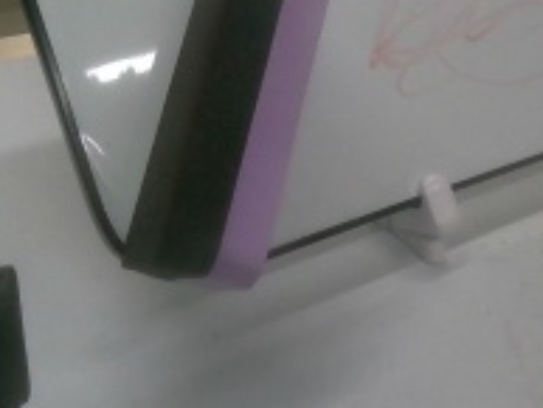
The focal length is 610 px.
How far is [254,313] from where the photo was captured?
0.223 m

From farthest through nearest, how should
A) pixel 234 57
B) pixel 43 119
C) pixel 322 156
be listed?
pixel 43 119 → pixel 322 156 → pixel 234 57

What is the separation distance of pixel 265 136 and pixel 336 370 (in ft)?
0.292

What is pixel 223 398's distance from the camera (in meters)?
0.192

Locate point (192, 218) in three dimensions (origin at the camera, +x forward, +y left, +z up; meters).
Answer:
(0.153, 0.020, -0.004)

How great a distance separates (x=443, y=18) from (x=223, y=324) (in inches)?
5.92

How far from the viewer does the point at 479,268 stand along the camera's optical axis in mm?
247

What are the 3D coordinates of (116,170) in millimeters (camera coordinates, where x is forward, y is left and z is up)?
(191, 49, 10)

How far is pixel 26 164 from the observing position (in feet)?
0.967

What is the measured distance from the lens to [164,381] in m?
0.196

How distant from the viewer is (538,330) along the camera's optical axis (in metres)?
0.222

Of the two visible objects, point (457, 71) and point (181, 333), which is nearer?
point (181, 333)

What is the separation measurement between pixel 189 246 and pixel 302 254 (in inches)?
4.04

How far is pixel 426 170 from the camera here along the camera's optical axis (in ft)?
0.791

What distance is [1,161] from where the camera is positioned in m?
0.297

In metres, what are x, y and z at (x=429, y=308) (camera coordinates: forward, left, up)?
(0.229, -0.058, -0.039)

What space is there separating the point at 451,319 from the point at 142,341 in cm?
11.2

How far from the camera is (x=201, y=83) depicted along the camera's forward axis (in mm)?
159

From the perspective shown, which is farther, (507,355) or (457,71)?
(457,71)

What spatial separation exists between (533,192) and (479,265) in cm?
6.5

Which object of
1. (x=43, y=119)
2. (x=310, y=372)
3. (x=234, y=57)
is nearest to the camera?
(x=234, y=57)

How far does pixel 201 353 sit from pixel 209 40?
0.103m

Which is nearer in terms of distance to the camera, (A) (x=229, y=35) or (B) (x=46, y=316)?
(A) (x=229, y=35)
